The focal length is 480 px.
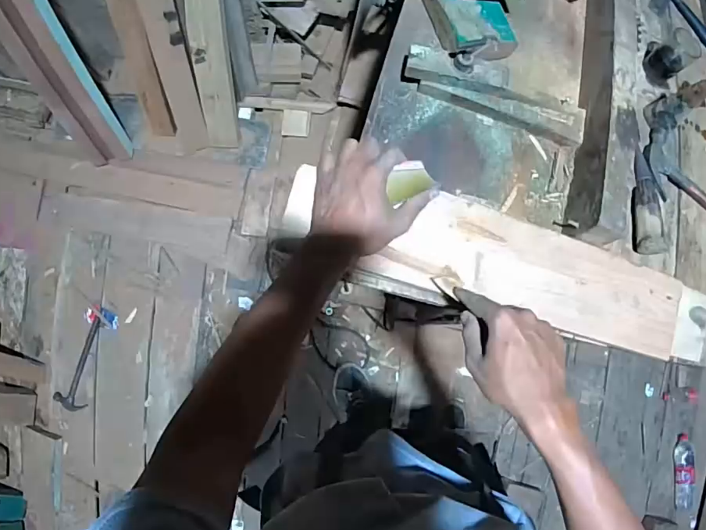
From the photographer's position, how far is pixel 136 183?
132.1cm

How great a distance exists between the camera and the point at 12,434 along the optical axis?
1.218 m

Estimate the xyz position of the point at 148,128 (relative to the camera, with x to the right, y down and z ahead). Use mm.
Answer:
(-597, -392, 1263)

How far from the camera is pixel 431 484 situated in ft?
1.608

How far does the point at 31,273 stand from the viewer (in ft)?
4.285

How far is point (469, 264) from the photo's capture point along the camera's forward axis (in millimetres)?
554

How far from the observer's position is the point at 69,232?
51.67 inches

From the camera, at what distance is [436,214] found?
56.2 cm

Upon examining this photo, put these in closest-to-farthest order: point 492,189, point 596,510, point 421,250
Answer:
point 596,510
point 421,250
point 492,189

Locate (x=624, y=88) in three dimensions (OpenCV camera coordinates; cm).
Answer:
(36.5, -24.7, 54.9)

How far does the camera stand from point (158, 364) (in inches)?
52.80

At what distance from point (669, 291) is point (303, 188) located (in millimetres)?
516

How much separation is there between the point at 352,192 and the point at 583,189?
30.8 cm

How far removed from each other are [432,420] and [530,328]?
97.4 cm

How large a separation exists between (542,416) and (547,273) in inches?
8.87

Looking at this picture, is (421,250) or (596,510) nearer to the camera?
(596,510)

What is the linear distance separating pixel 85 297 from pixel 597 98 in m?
1.418

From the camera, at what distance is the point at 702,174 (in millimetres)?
660

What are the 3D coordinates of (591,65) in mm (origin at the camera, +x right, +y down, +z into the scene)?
(366, -318, 640)

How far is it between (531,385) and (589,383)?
3.920 ft

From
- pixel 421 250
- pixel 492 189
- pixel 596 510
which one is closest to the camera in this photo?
pixel 596 510

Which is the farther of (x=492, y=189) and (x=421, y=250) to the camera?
(x=492, y=189)
